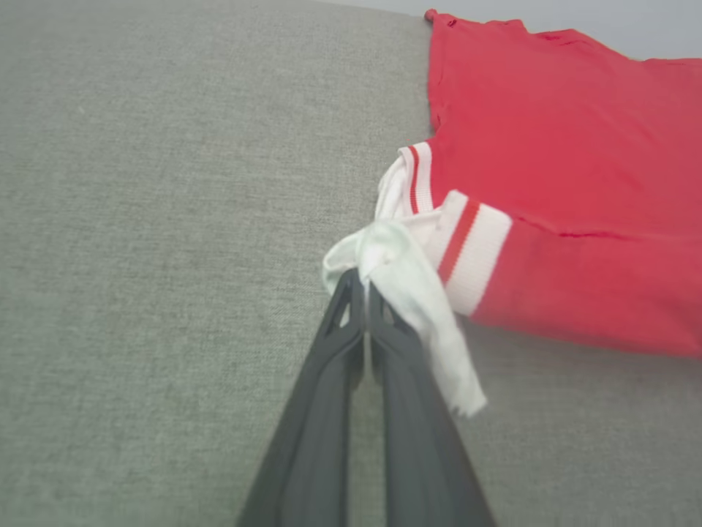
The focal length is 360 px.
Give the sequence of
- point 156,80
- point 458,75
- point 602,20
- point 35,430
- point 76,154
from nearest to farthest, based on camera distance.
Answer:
point 35,430 → point 76,154 → point 156,80 → point 458,75 → point 602,20

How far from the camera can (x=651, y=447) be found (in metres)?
0.140

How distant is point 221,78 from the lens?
0.244 metres

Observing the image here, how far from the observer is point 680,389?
0.500 feet

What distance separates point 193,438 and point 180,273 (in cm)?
6.7

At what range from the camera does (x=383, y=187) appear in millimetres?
190

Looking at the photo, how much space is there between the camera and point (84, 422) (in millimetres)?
134

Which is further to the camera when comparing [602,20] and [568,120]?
[602,20]

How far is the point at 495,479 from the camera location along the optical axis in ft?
0.436

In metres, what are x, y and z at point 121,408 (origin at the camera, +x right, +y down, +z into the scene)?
(-0.083, 0.052, 0.136)

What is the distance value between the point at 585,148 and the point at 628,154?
0.036 metres

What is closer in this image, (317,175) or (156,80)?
(317,175)

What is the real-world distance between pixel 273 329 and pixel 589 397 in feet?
0.461

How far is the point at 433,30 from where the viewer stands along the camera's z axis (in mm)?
318

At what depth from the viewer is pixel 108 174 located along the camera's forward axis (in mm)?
190

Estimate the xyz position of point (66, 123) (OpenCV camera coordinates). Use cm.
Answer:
(-16.2, -8.0, 21.1)

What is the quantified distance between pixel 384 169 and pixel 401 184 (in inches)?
0.83

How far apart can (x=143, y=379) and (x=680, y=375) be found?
0.236 meters

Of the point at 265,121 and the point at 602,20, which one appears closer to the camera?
the point at 265,121

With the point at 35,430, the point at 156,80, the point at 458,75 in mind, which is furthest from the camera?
the point at 458,75

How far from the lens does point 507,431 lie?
0.141 meters

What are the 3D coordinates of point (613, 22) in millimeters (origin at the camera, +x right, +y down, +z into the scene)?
(422, -389, 515)

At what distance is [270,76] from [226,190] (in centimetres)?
11.2
